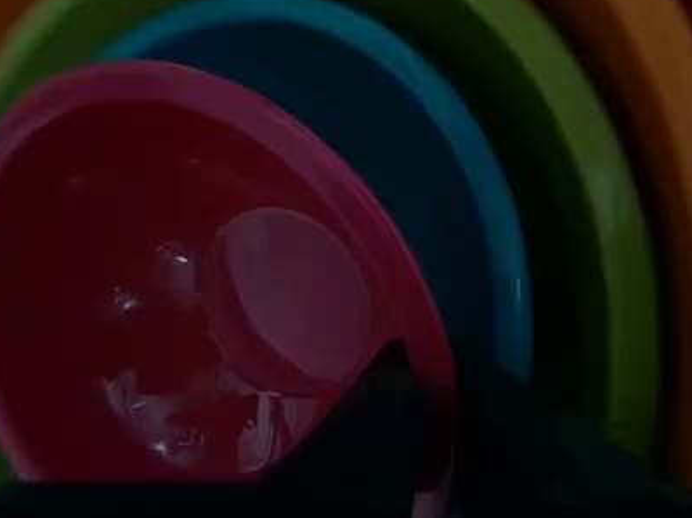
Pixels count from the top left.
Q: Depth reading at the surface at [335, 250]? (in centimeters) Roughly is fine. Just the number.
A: 13
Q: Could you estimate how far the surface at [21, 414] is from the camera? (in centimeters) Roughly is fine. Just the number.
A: 14
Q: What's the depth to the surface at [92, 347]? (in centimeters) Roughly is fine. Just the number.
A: 15
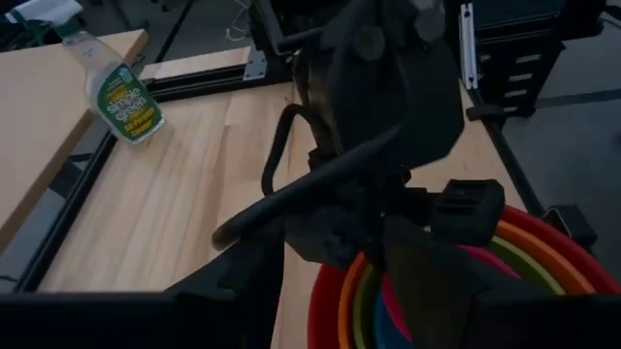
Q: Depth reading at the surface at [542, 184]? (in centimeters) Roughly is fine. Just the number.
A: 141
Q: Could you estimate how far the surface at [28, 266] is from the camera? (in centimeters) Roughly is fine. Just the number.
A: 49
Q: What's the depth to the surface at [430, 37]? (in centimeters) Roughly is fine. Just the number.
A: 13
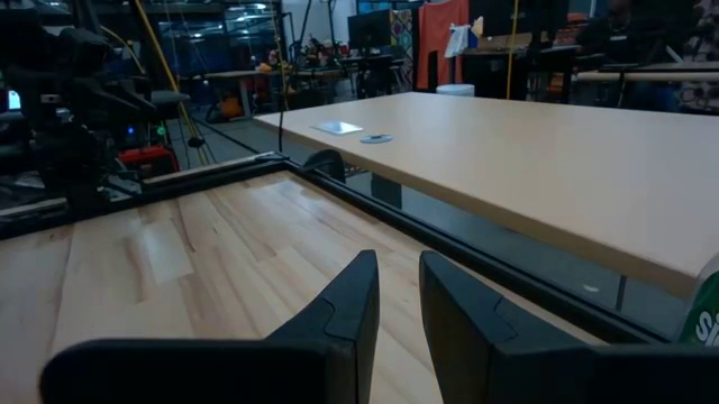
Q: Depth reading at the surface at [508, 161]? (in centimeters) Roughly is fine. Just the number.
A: 62
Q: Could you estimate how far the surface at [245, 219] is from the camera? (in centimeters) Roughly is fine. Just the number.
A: 57
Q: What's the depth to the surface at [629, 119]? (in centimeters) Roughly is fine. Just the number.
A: 82
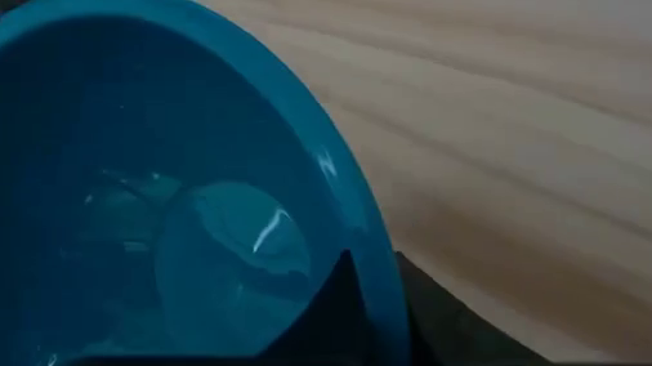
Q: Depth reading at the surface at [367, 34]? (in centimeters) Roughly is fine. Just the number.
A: 24
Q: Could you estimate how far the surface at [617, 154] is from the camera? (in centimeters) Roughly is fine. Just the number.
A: 16
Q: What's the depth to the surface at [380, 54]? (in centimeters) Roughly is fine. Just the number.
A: 23
